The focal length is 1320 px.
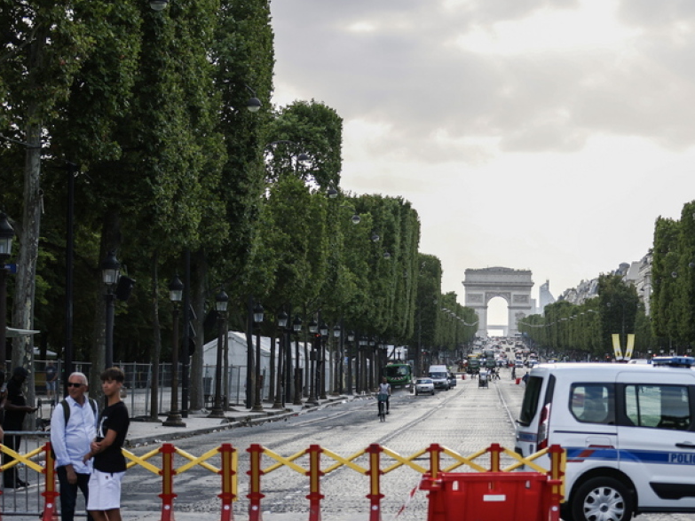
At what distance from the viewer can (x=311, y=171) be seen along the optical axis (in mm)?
78708

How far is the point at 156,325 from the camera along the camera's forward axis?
4626cm

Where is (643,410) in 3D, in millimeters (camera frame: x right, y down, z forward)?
(3426, 1740, 15184)

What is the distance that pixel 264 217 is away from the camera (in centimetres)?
5172

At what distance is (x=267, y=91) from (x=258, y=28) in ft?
8.23

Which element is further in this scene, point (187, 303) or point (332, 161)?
point (332, 161)

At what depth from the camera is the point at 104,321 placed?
35.8m

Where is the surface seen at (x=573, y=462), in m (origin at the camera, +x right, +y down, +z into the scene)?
(2.57, 2.30, 14.90)

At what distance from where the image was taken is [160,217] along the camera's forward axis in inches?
1353

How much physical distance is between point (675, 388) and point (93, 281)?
5234 cm

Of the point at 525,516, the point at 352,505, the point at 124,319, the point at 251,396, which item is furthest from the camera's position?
the point at 124,319

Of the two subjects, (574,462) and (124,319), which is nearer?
(574,462)

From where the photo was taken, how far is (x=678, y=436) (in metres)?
15.1

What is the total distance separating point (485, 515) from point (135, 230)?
80.2 feet

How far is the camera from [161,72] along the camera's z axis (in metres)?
34.2

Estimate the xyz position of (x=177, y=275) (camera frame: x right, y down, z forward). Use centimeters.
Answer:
(-601, 54, 4727)

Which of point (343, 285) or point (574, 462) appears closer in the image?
point (574, 462)

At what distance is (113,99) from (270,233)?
27415 mm

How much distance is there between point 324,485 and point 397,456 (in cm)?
697

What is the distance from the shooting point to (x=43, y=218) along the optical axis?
37923mm

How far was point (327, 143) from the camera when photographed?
7761 cm

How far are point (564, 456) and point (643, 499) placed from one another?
49.2 inches

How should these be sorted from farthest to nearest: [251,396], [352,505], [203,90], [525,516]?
[251,396] > [203,90] > [352,505] > [525,516]
